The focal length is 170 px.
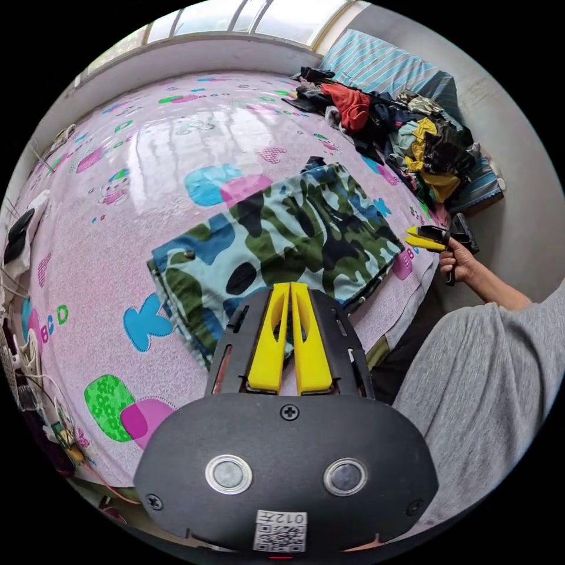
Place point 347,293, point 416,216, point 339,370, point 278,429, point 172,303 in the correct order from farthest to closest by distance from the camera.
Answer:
point 416,216 > point 347,293 > point 172,303 > point 339,370 > point 278,429

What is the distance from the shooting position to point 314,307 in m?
0.10

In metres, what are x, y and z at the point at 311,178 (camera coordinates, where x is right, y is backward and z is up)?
(0.060, -0.322, 0.243)

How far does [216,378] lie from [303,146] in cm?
65.6

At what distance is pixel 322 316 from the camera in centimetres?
9.3

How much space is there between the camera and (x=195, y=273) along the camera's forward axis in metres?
0.22

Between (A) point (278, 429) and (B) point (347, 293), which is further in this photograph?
(B) point (347, 293)

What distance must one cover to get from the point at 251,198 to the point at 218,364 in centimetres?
29.2

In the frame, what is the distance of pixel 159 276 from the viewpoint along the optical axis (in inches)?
7.86

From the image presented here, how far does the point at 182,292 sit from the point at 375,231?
42.6 centimetres

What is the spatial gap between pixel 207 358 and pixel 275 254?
0.628 ft

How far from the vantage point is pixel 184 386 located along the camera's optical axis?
20.3cm

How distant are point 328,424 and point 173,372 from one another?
26.2cm

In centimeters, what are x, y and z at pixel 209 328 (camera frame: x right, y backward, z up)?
(-10.5, -21.5, -5.8)

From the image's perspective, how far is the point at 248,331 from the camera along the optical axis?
83mm

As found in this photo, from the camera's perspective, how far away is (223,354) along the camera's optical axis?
72mm

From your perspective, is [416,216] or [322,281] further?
[416,216]

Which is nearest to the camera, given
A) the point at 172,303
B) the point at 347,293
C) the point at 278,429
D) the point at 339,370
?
the point at 278,429

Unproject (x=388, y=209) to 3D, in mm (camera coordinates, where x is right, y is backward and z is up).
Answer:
(388, -508, 289)

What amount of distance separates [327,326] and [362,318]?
297 mm

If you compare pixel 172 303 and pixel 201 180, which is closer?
pixel 172 303

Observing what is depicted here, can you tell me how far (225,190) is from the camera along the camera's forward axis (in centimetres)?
31.3

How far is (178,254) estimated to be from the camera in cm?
21.7
